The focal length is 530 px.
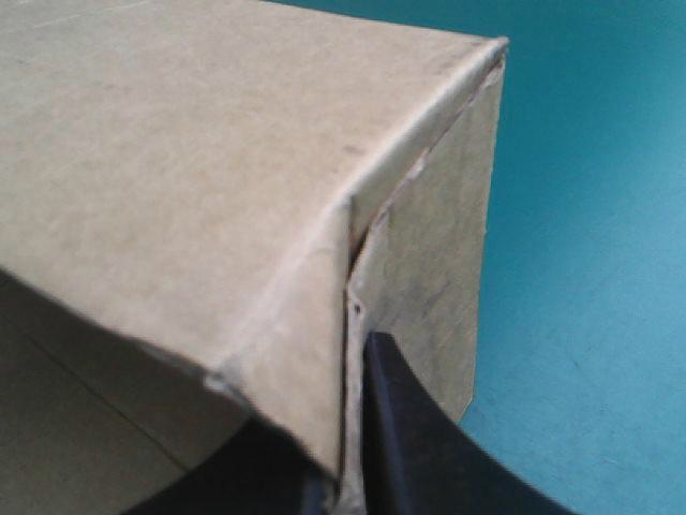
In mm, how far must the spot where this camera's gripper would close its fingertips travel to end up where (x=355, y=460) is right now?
34

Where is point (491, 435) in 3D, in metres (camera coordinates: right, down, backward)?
(0.067, 0.091, -0.240)

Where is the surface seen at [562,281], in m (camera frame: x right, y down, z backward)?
(0.116, 0.026, -0.280)

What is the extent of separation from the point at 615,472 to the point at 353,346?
188mm

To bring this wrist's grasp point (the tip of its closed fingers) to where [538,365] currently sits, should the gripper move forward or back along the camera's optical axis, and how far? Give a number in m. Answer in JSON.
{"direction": "forward", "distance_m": 0.133}

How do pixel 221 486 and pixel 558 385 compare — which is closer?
pixel 221 486

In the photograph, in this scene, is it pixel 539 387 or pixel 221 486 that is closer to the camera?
pixel 221 486

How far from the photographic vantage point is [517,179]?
32.8cm

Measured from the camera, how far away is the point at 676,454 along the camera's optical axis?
223 millimetres

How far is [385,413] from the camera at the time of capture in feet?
0.278

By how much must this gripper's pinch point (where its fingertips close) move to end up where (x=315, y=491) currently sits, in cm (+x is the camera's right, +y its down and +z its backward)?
(-0.5, -0.1, 5.8)

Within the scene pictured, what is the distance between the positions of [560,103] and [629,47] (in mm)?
81

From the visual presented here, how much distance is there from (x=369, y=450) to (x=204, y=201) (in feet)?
0.163

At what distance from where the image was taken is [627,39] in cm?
39.6

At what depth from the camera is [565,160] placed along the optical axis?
0.332 meters

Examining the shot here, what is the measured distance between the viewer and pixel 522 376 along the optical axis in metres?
0.253

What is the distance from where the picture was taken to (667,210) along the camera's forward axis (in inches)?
11.72

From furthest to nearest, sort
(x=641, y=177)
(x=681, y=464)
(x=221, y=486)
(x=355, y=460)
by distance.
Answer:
(x=641, y=177) → (x=681, y=464) → (x=355, y=460) → (x=221, y=486)

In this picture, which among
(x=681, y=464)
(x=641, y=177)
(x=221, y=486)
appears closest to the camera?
(x=221, y=486)

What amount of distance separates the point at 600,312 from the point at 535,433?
7.2cm

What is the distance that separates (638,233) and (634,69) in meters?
0.148

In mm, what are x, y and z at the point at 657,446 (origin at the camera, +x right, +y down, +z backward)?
(134, 91, -227)

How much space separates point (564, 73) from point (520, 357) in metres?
0.226

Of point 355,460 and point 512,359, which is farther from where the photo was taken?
point 512,359

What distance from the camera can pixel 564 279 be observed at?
0.281m

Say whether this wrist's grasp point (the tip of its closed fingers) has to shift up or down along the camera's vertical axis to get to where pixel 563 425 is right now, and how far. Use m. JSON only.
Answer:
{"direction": "down", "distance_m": 0.054}

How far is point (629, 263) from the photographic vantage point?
0.924ft
